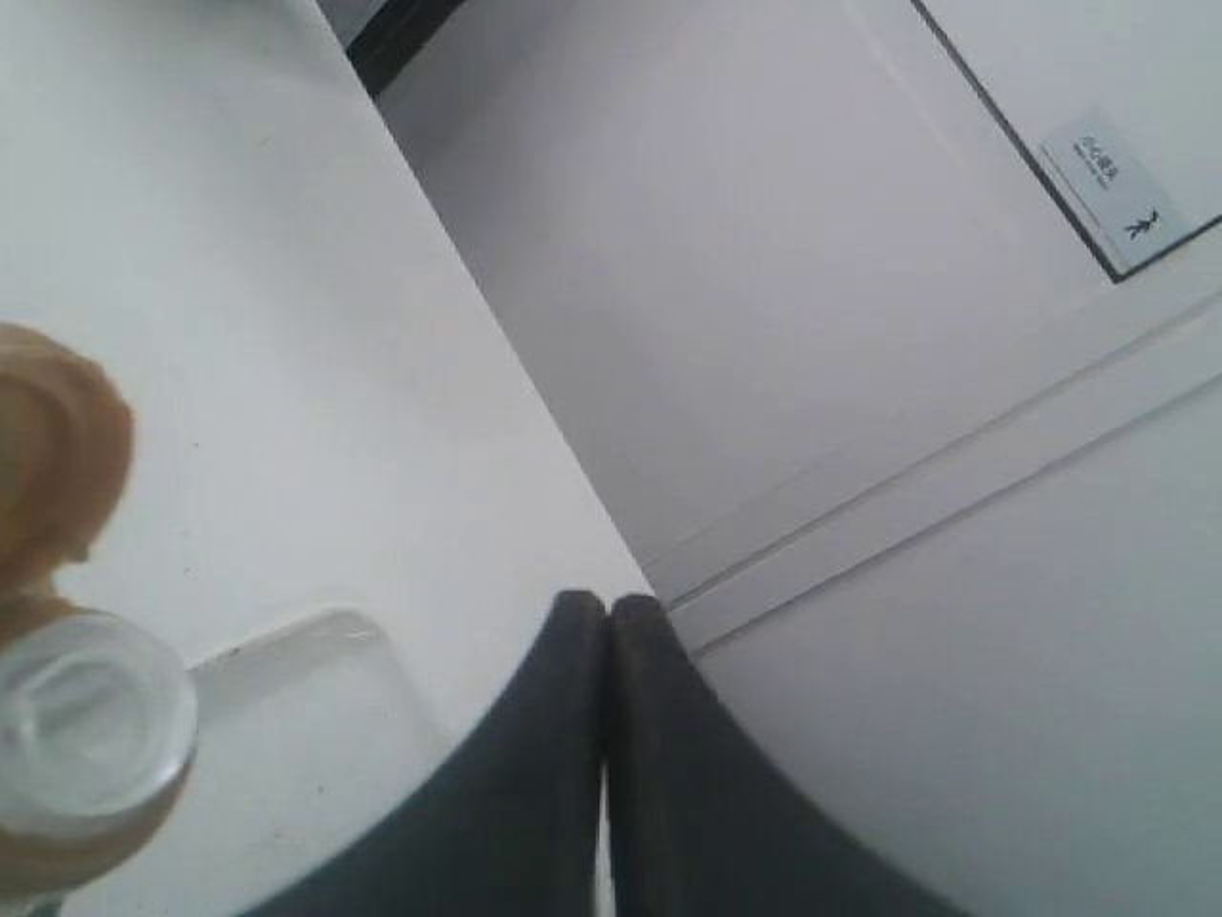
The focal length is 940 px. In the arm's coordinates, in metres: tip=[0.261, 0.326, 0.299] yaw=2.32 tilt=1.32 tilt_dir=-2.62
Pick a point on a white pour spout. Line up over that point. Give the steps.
White pour spout: at (79, 717)
Where the gripper would land: below the picture
Error right in the picture ≈ -0.043 m
Error up in the picture ≈ 0.002 m
Picture right, in the arm's axes = (cos(yaw), sin(yaw)) = (cos(2.32), sin(2.32)) = (-0.681, 0.732)
Picture up, in the arm's axes = (-sin(yaw), cos(yaw)) = (-0.732, -0.681)
Move = error right × picture right + error up × picture up = -0.043 × (-0.681, 0.732) + 0.002 × (-0.732, -0.681) = (0.028, -0.033) m
Target = tip + move = (0.261, 0.326) + (0.028, -0.033) = (0.289, 0.293) m
Distance to move = √(0.028² + (-0.033)²) = 0.043 m
Lined up before the move (within 0.02 m)? 0.043 ≥ 0.02, so no
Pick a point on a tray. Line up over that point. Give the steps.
Tray: at (316, 698)
Where the gripper would land: below the picture
Error right in the picture ≈ 0.091 m
Error up in the picture ≈ 0.182 m
Picture right, in the arm's axes = (cos(yaw), sin(yaw)) = (cos(2.32), sin(2.32)) = (-0.681, 0.732)
Picture up, in the arm's axes = (-sin(yaw), cos(yaw)) = (-0.732, -0.681)
Move = error right × picture right + error up × picture up = 0.091 × (-0.681, 0.732) + 0.182 × (-0.732, -0.681) = (-0.195, -0.057) m
Target = tip + move = (0.261, 0.326) + (-0.195, -0.057) = (0.066, 0.269) m
Distance to move = √((-0.195)² + (-0.057)²) = 0.203 m
Lined up before the move (within 0.02 m)? 0.203 ≥ 0.02, so no
